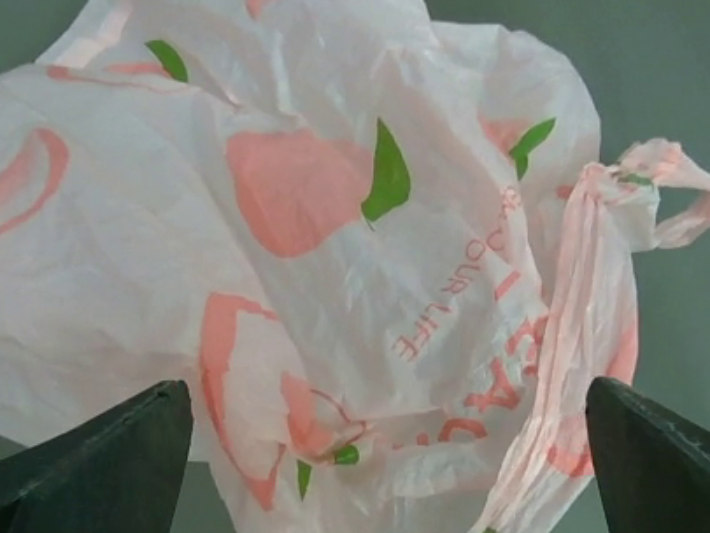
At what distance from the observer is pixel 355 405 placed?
0.658 feet

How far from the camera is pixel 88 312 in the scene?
207 mm

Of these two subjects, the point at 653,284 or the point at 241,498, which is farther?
the point at 653,284

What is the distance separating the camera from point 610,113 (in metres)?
0.49

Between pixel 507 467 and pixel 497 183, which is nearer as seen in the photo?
pixel 507 467

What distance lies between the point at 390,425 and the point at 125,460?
0.10m

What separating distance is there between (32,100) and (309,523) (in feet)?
0.54

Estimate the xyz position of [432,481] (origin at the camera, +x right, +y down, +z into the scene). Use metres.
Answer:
(0.021, 0.059, 0.185)

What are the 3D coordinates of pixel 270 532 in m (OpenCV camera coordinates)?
(-0.026, 0.082, 0.206)

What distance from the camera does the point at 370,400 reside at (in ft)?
0.65

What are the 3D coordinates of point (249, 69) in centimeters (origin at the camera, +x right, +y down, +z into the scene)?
(-4.0, -7.4, 26.5)

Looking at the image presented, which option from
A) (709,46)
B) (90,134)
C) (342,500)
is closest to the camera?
(342,500)

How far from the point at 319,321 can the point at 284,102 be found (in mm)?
89

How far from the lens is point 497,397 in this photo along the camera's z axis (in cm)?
18.7

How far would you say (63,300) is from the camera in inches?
8.13

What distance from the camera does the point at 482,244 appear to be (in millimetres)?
208

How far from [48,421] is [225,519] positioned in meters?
0.12

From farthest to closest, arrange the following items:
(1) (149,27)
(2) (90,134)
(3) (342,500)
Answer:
(1) (149,27)
(2) (90,134)
(3) (342,500)

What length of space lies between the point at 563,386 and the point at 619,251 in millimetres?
50

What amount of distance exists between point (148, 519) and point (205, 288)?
10.0 centimetres

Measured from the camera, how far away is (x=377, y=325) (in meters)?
0.20

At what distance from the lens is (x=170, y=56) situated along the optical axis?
29.0 cm

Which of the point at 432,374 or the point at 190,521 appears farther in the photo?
the point at 190,521
